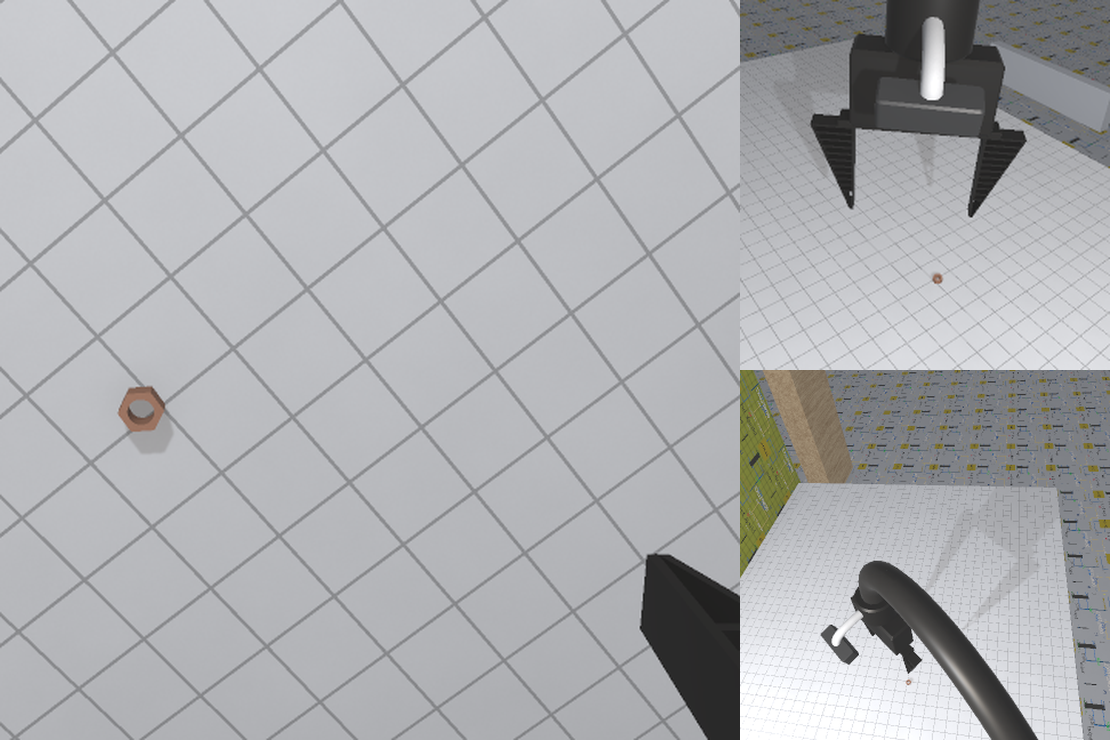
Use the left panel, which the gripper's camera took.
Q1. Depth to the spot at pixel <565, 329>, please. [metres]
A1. 0.25 metres.

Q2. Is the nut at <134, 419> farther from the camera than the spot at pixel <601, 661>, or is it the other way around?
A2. The spot at pixel <601, 661>.

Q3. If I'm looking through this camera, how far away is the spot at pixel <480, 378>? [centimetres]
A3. 25 centimetres.

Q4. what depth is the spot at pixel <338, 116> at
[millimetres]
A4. 224 millimetres.

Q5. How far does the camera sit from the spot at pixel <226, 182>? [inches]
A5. 9 inches.

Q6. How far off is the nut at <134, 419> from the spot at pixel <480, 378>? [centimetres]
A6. 9 centimetres.

